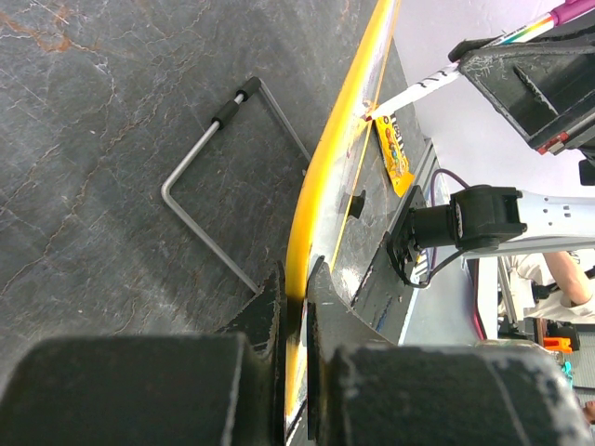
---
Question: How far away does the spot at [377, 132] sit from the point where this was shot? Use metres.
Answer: 0.520

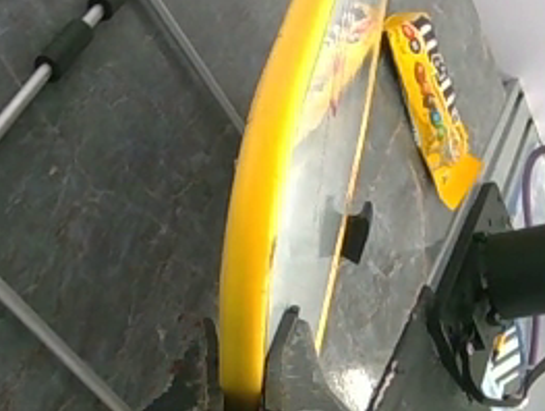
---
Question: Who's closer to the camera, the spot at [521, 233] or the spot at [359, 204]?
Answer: spot at [359, 204]

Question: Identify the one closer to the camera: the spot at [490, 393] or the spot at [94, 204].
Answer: spot at [94, 204]

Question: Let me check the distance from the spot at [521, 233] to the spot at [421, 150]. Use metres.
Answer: 0.090

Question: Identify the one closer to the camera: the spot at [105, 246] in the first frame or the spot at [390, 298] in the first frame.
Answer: spot at [105, 246] in the first frame

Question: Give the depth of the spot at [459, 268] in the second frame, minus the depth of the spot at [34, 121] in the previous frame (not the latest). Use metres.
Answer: 0.383

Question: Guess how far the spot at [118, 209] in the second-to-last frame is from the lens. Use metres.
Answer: 0.196

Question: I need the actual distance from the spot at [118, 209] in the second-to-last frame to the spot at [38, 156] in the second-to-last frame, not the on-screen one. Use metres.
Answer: 0.043

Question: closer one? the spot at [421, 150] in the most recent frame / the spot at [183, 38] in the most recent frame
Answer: spot at [183, 38] in the most recent frame

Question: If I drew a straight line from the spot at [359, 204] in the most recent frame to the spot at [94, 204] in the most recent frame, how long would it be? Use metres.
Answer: 0.210

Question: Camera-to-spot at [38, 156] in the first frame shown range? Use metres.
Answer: 0.168

